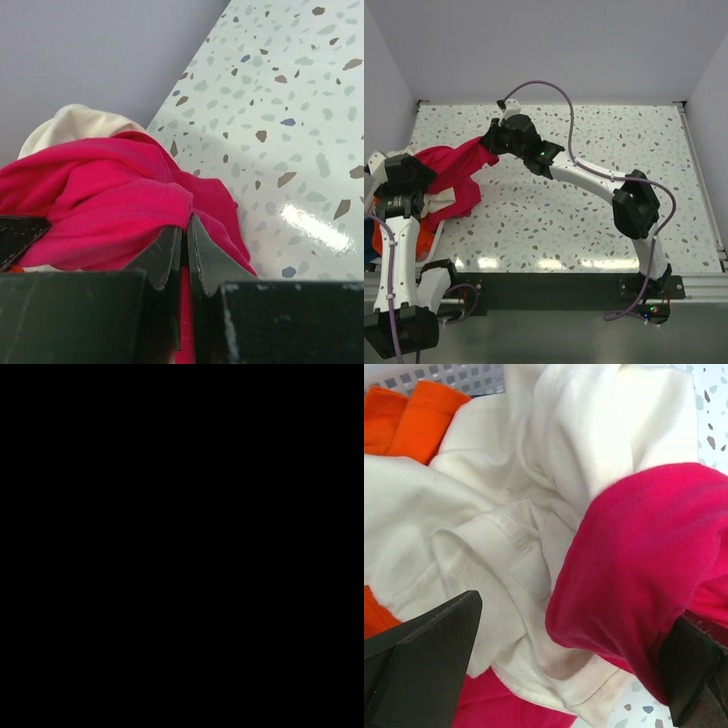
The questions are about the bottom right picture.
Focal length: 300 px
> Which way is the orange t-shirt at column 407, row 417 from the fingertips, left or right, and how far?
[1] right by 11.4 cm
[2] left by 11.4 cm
[2]
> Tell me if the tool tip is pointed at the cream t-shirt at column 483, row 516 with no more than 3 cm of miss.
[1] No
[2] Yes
[1]
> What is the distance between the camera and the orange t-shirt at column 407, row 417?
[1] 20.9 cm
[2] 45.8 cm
[1]
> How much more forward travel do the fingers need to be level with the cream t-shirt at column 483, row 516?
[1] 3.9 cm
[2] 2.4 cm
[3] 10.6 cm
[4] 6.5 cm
[4]
